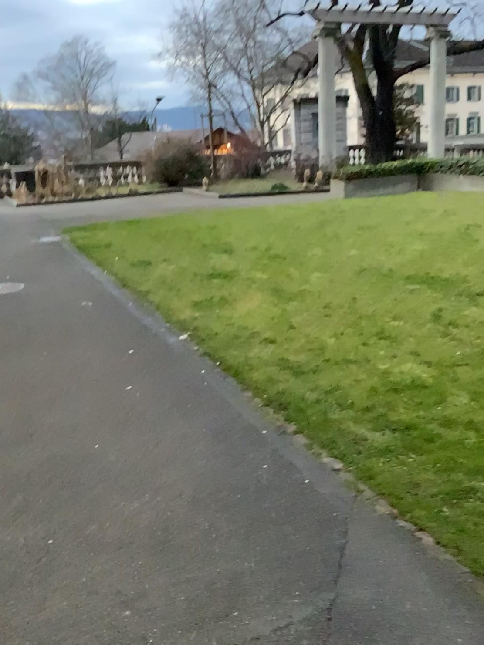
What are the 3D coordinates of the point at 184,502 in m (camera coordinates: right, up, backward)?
(-0.24, -0.77, -3.01)

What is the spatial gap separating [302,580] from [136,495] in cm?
96

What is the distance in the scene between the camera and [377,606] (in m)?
2.24

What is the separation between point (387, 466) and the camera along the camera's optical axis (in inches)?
126

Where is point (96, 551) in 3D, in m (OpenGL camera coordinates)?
(-0.55, -0.87, -2.68)

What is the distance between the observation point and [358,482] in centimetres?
307

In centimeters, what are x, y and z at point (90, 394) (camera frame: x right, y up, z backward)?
(-95, -45, -443)

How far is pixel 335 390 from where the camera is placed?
4.11 metres

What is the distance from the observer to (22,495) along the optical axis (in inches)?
124

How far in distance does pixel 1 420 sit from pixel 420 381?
8.04 ft

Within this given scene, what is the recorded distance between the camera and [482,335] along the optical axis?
475 cm

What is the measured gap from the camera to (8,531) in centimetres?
286

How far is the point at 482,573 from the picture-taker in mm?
2364

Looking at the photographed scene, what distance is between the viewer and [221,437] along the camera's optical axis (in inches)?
145
